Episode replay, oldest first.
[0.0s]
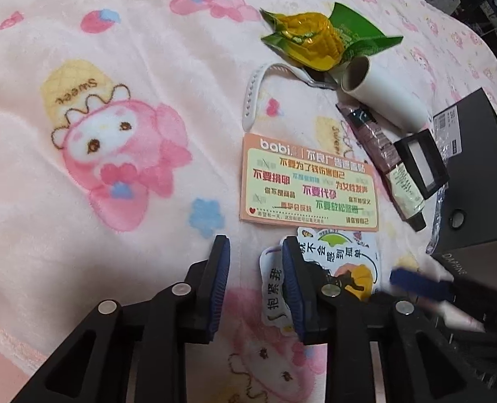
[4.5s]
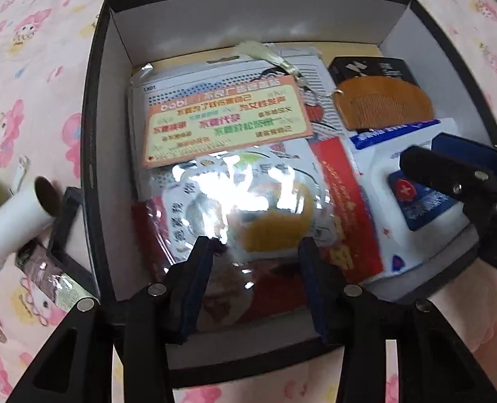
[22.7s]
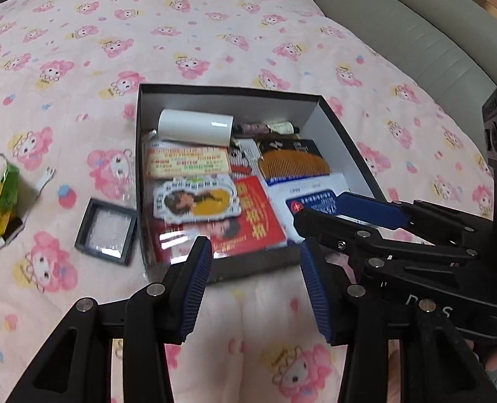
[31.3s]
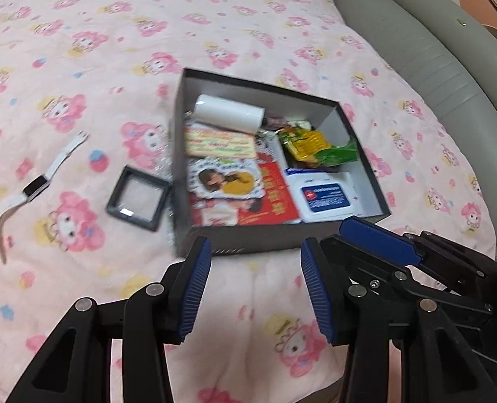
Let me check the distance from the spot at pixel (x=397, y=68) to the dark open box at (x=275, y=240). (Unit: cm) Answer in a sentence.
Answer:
The real-world distance between the spot at pixel (x=397, y=68) and the dark open box at (x=275, y=240) is approximately 90.1 centimeters.
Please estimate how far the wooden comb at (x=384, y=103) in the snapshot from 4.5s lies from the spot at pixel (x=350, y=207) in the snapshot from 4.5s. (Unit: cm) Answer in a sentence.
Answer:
In the real scene, the wooden comb at (x=384, y=103) in the snapshot from 4.5s and the spot at pixel (x=350, y=207) in the snapshot from 4.5s are separated by 11.1 centimeters, point to point.
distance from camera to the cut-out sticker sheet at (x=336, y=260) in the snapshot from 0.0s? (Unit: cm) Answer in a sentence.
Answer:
As far as I can tell, the cut-out sticker sheet at (x=336, y=260) in the snapshot from 0.0s is 14.9 centimeters from the camera.
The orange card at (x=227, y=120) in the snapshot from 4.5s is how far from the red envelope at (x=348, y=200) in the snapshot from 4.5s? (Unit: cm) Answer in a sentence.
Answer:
In the real scene, the red envelope at (x=348, y=200) in the snapshot from 4.5s and the orange card at (x=227, y=120) in the snapshot from 4.5s are separated by 9.3 centimeters, point to point.
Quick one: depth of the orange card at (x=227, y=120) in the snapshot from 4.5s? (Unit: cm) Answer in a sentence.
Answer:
The camera's distance to the orange card at (x=227, y=120) in the snapshot from 4.5s comes out to 15.8 centimeters.
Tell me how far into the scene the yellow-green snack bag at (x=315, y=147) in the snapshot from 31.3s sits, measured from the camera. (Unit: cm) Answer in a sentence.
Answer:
The distance between the lens and the yellow-green snack bag at (x=315, y=147) in the snapshot from 31.3s is 36.5 centimeters.
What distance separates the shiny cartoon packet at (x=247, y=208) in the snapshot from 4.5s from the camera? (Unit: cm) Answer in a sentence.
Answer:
Seen from the camera, the shiny cartoon packet at (x=247, y=208) in the snapshot from 4.5s lies at a depth of 13.9 centimeters.
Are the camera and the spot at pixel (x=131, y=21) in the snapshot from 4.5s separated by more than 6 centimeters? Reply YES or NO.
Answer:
YES.
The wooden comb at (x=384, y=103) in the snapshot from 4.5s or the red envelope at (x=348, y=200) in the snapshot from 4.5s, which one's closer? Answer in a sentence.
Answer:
Between the wooden comb at (x=384, y=103) in the snapshot from 4.5s and the red envelope at (x=348, y=200) in the snapshot from 4.5s, the nearer to the camera turns out to be the red envelope.
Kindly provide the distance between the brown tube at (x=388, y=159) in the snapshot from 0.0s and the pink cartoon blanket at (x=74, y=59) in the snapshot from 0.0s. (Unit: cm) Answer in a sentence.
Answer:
The 3D distance between the brown tube at (x=388, y=159) in the snapshot from 0.0s and the pink cartoon blanket at (x=74, y=59) in the snapshot from 0.0s comes to 26.0 centimeters.
